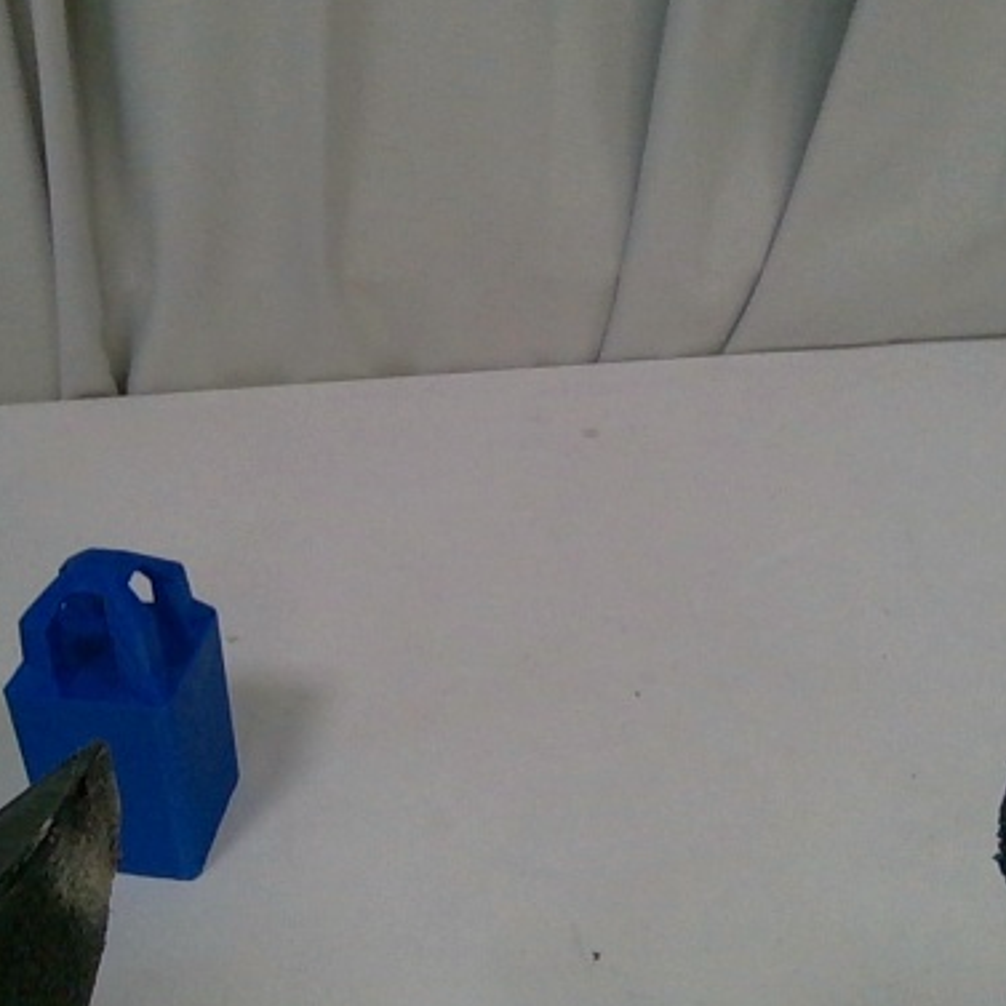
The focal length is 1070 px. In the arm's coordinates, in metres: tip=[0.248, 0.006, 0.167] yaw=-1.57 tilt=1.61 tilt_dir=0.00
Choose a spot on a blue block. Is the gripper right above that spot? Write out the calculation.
Blue block: pixel (126, 732)
Spot straight below the gripper: below the image
Gap right in the image ≈ -0.097 m
Gap up in the image ≈ 0.148 m
Image right, in the arm's axes = (cos(yaw), sin(yaw)) = (cos(-1.57), sin(-1.57)) = (0.001, -1.000)
Image up, in the arm's axes = (-sin(yaw), cos(yaw)) = (1.000, 0.001)
Move = gap right × image right + gap up × image up = -0.097 × (0.001, -1.000) + 0.148 × (1.000, 0.001) = (0.148, 0.097) m
New position = tip + move = (0.248, 0.006) + (0.148, 0.097) = (0.396, 0.103) m
Distance to move = √(0.148² + 0.097²) = 0.177 m
Lined up (within 0.02 m)? 0.177 ≥ 0.02, so no
